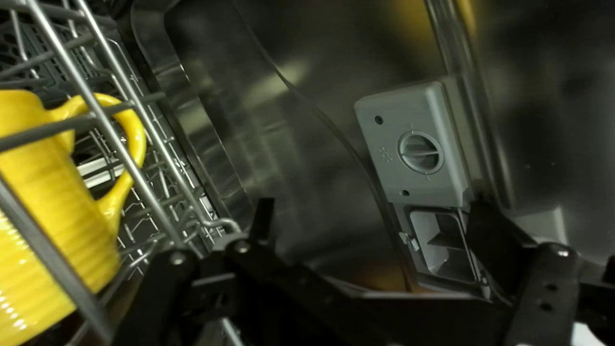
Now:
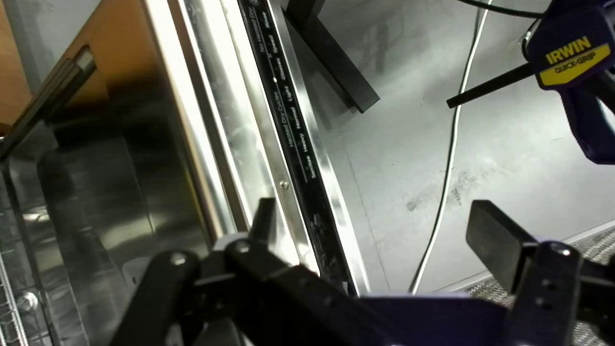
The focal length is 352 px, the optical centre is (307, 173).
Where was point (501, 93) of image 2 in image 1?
out of view
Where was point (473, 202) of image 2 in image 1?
moved
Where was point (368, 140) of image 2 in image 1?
out of view
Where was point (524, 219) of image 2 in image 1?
out of view
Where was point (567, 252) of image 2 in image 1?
on the gripper
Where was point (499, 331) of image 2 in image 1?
on the gripper
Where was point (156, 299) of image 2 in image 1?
on the gripper
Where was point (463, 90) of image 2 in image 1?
out of view
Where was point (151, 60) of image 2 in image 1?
out of view
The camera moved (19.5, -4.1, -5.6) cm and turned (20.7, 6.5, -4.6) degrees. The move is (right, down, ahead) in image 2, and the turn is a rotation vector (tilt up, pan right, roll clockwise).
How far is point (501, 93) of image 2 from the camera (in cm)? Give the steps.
Match in image 1: out of view, so can't triangulate
Estimated depth ~ 112.3 cm
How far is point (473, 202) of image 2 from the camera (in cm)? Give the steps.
Match in image 1: it moved, so can't triangulate
Estimated depth ~ 15.8 cm
